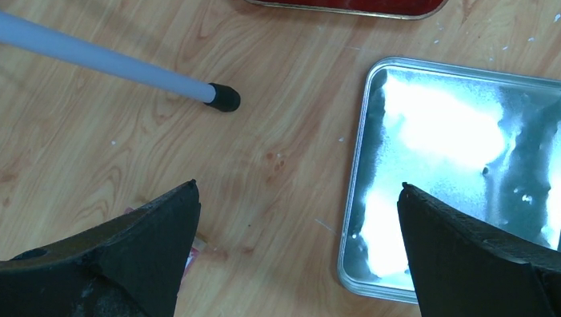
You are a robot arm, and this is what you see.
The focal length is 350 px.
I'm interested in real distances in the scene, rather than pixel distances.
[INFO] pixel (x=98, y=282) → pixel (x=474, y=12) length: 11.8 in
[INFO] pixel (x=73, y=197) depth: 11.5 in
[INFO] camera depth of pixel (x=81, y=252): 3.1 in
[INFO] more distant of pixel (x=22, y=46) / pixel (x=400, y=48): Pixel (x=400, y=48)
